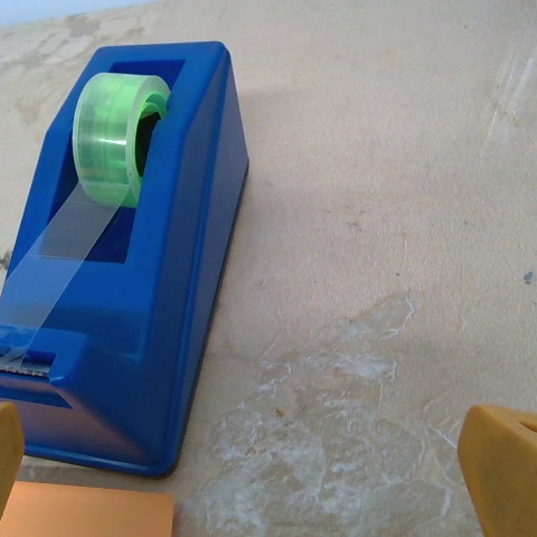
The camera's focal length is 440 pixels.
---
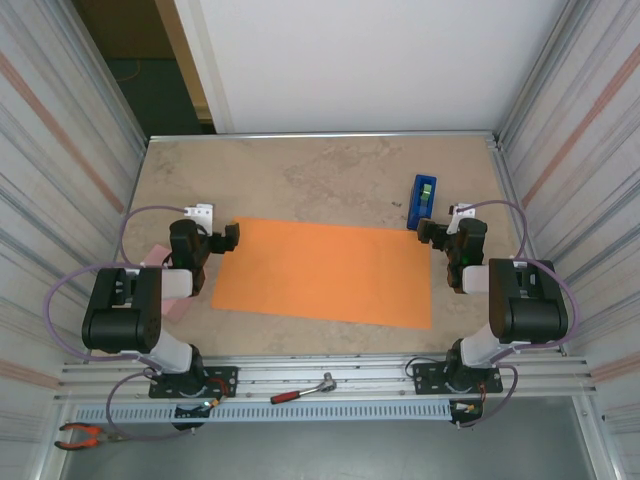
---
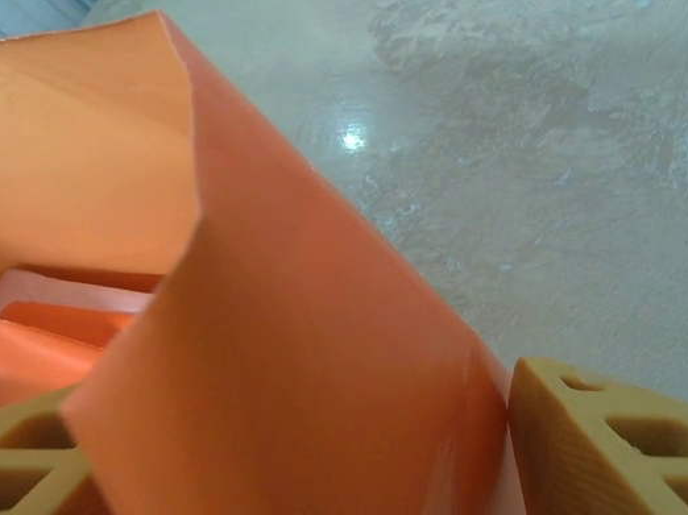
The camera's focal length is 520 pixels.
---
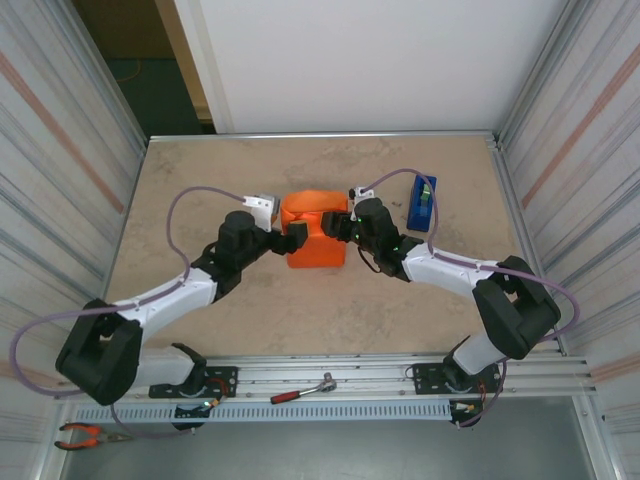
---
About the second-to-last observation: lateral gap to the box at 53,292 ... Left by 3.1 in.
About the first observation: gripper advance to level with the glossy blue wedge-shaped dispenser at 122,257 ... 2.0 in.
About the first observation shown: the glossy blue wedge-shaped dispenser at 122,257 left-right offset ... Left by 1.4 in.
